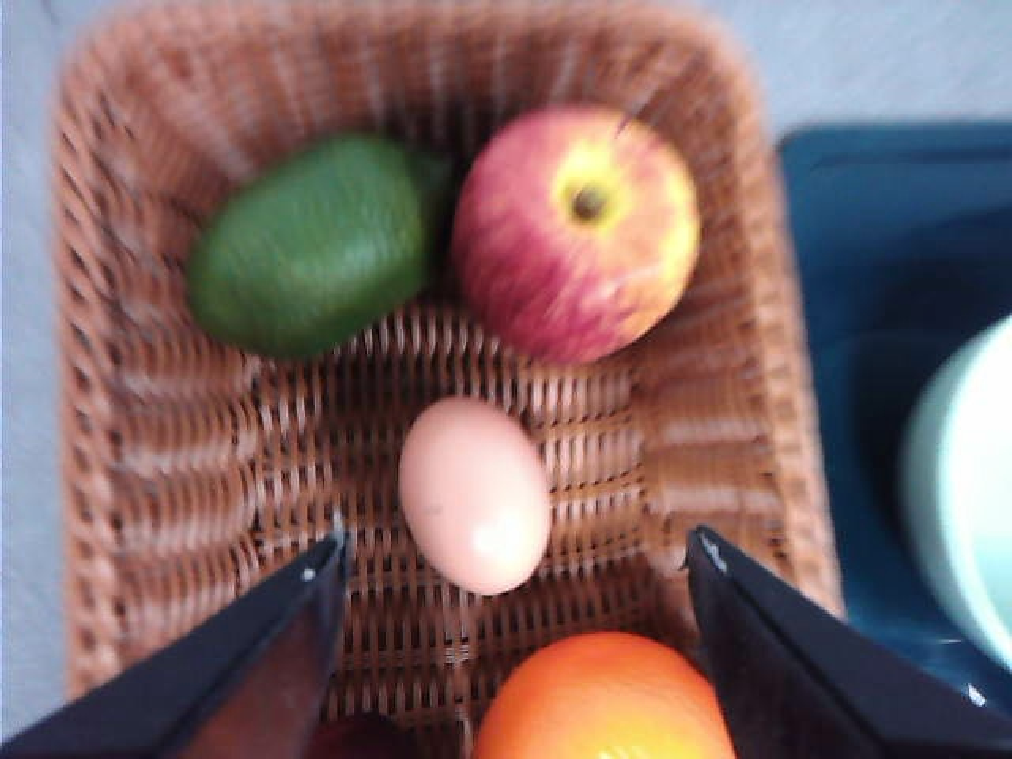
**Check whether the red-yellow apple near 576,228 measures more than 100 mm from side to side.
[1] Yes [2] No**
2

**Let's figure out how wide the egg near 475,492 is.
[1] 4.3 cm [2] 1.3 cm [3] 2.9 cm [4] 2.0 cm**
1

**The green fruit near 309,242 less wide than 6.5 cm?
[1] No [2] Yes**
2

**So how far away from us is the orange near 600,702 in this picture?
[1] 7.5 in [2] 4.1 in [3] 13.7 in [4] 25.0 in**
1

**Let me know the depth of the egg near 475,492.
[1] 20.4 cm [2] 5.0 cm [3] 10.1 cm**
1

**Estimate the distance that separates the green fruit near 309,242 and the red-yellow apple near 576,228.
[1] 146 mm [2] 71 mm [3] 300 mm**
2

